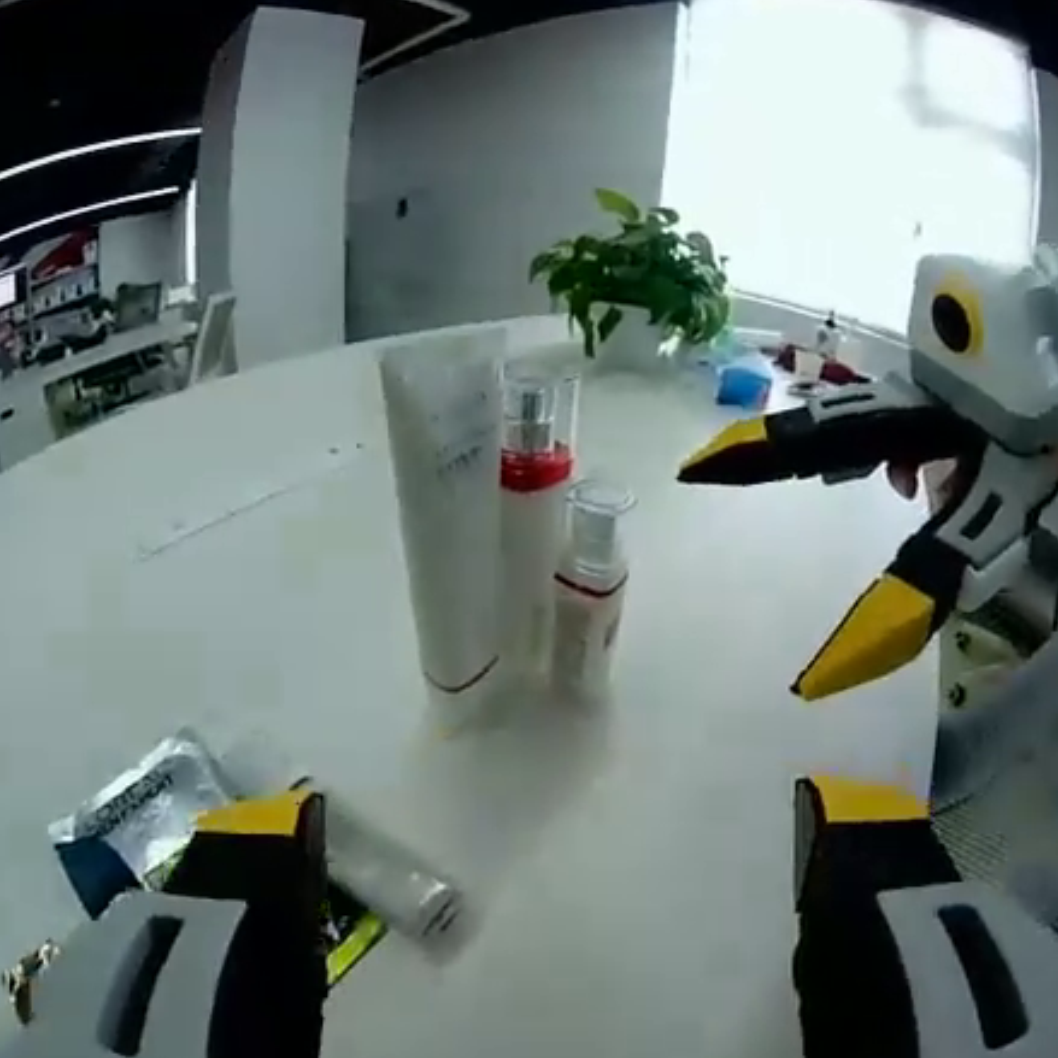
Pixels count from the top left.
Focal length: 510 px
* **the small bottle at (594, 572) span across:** 3.0 centimetres.
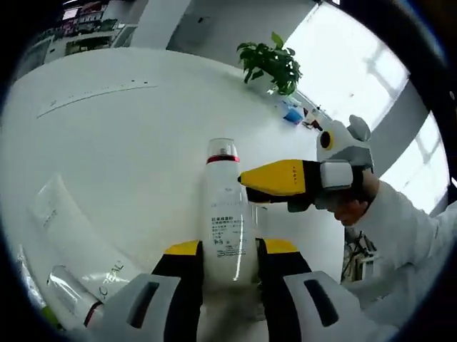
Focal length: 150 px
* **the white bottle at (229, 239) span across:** 3.4 centimetres.
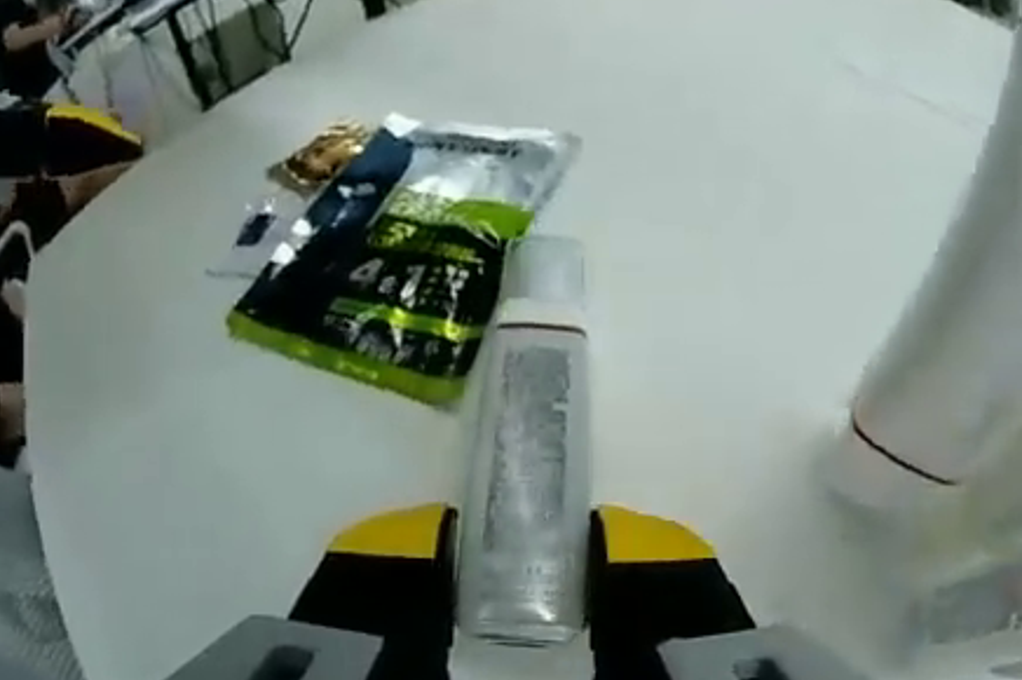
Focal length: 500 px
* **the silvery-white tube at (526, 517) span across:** 2.7 centimetres.
